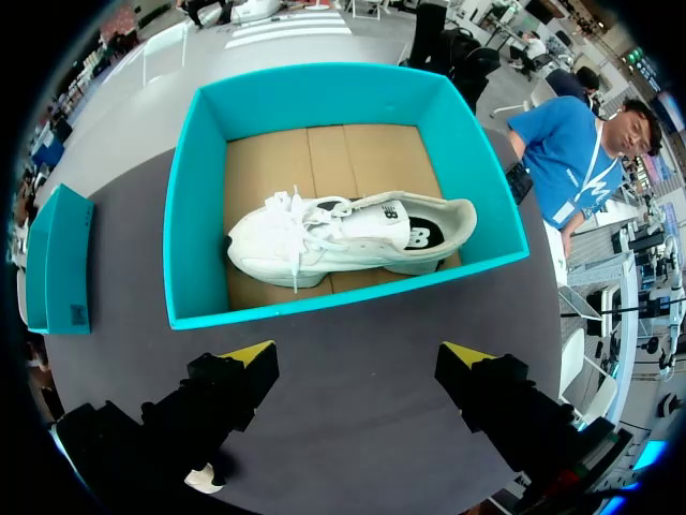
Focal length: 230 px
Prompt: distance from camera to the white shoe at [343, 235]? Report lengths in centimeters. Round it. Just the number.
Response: 22

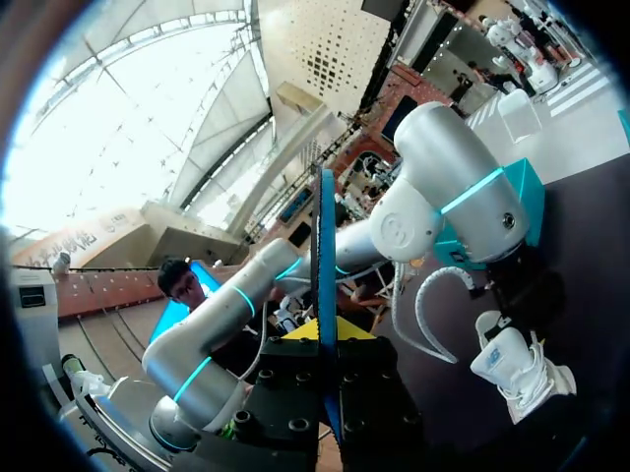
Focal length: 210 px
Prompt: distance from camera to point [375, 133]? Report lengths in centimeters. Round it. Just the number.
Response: 635

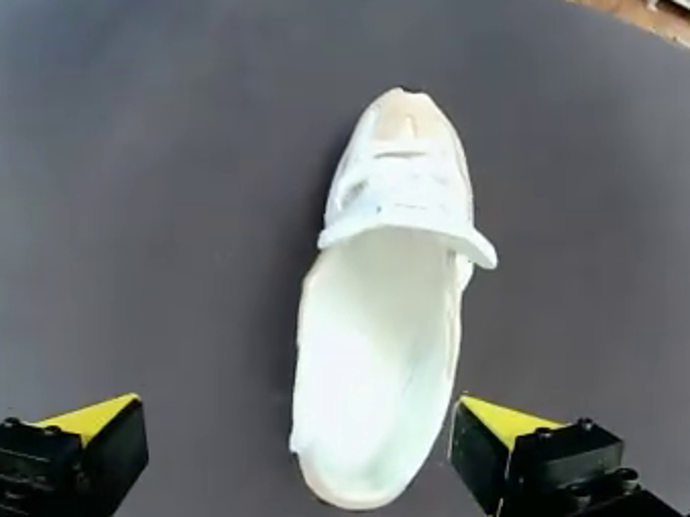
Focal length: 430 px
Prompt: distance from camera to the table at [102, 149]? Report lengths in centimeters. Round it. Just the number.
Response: 36

